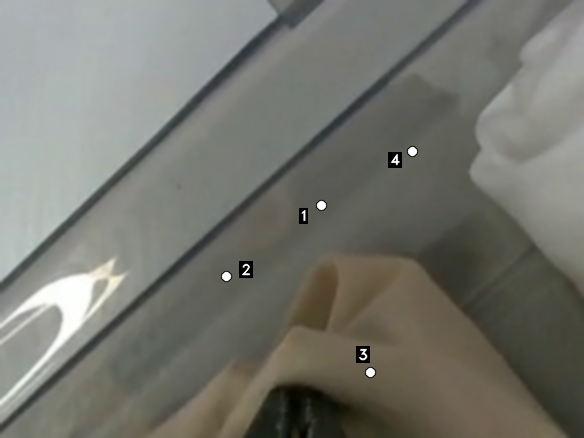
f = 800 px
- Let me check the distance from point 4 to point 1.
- Just about 1.0 inches.
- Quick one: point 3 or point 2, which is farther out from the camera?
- Point 2.
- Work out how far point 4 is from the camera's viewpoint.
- That's 7.7 inches.
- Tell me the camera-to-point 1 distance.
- It's about 7.9 inches away.
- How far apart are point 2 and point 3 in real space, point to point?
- Around 2.8 inches, point to point.
